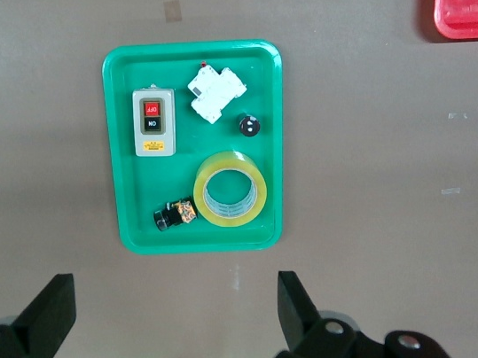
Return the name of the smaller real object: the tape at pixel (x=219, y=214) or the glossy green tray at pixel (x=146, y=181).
tape
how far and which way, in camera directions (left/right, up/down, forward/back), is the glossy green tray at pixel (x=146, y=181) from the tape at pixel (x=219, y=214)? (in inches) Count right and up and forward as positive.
(-4.6, 1.9, 1.2)
